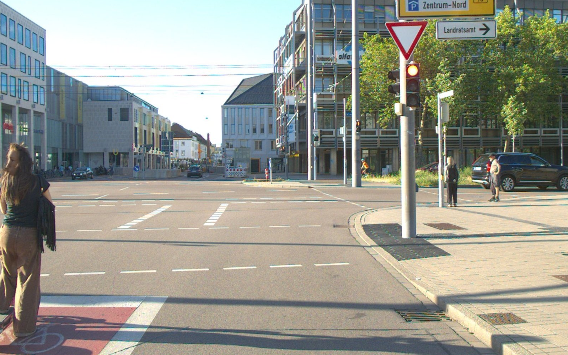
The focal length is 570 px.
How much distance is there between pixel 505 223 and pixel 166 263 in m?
8.16

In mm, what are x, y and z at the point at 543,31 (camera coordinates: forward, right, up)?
(55752, 25424, 13633)

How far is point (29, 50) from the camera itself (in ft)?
261

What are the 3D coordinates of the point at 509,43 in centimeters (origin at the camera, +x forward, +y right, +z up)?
(5659, 2247, 1265)

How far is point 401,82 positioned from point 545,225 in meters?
45.9

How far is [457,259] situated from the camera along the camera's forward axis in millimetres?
8671

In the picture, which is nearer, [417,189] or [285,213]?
[285,213]

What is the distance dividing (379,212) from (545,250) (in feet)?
25.5

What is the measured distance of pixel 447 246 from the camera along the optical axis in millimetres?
10048

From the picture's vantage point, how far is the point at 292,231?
12300 millimetres

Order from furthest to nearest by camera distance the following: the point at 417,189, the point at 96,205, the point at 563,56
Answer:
the point at 563,56, the point at 417,189, the point at 96,205

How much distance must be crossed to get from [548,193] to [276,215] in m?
14.8

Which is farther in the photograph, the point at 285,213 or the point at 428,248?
the point at 285,213

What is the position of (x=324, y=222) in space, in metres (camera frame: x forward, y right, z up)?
(14.16, 1.00, -1.05)

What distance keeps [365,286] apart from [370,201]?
46.6ft

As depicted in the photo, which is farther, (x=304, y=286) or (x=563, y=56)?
(x=563, y=56)

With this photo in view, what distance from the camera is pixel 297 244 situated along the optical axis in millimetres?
10412

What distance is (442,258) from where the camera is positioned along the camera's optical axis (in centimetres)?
878

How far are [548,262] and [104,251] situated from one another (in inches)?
269

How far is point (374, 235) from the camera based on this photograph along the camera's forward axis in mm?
11691

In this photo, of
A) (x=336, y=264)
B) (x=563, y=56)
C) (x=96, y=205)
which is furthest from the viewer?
(x=563, y=56)

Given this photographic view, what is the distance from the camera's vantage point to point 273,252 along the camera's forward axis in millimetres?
9483

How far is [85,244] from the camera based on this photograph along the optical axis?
10.3 m
